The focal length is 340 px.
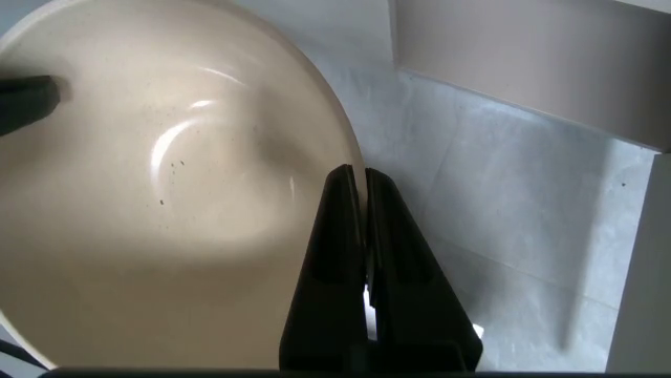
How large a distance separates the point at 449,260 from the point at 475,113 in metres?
0.282

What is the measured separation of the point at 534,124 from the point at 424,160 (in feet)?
0.668

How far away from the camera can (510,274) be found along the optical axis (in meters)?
0.632

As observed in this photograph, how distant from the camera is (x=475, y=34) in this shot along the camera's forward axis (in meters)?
0.488

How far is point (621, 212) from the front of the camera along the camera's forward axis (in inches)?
23.26

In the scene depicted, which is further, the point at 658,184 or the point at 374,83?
the point at 374,83

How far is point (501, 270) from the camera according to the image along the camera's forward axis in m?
0.636

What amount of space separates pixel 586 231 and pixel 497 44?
0.375m

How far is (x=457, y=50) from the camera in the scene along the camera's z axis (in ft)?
1.615

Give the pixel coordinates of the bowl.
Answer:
(168, 200)

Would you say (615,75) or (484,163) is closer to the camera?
(615,75)

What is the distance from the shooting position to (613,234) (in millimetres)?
594

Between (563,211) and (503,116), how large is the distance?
20.2 cm

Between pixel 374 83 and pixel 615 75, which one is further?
pixel 374 83

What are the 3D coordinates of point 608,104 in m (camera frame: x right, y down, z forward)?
(0.376, -0.112, 0.463)

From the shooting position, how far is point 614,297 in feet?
1.955

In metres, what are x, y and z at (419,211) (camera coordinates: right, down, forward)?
(0.169, 0.048, 0.668)

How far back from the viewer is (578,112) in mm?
473
